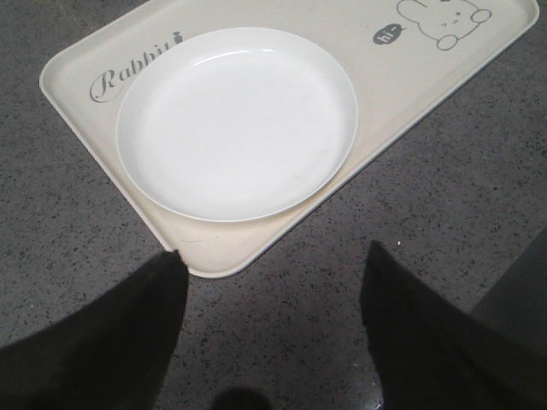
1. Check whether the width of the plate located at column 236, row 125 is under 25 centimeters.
Yes
